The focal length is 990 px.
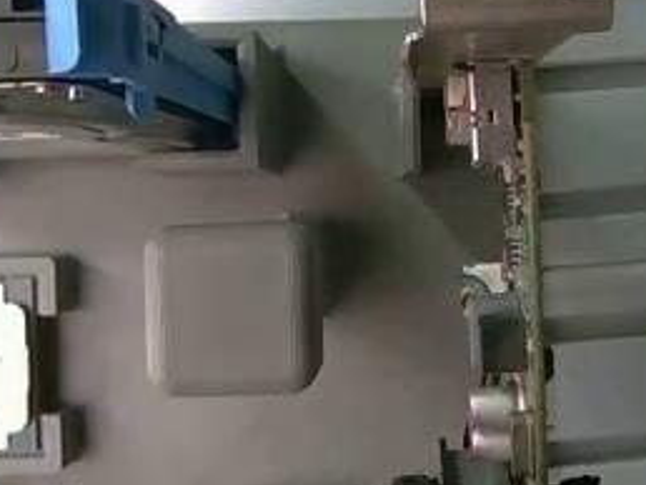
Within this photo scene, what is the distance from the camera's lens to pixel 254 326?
170 mm

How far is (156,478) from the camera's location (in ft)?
1.042

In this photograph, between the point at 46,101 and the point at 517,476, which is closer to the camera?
the point at 517,476

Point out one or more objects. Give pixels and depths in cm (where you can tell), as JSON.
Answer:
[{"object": "gpu", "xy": [522, 256]}, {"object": "holder", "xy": [106, 36], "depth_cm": 15.8}]

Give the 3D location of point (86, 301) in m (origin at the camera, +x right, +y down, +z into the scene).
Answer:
(-0.073, 0.018, 0.318)

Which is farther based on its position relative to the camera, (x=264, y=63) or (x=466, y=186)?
(x=466, y=186)

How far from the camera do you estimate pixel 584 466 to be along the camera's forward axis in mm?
310

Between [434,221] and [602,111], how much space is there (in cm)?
6.4

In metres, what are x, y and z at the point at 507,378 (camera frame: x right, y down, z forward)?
(0.030, 0.022, 0.160)

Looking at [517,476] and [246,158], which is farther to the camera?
[246,158]

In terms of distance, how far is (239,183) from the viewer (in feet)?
1.024

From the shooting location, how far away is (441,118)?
27.3cm

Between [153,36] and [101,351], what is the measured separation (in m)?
0.154

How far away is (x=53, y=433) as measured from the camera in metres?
0.307

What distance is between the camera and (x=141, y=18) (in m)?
0.168

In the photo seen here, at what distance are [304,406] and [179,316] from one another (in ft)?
0.484

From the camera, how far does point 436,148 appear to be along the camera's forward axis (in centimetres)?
27.7

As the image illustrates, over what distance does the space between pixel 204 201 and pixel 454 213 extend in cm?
7.8
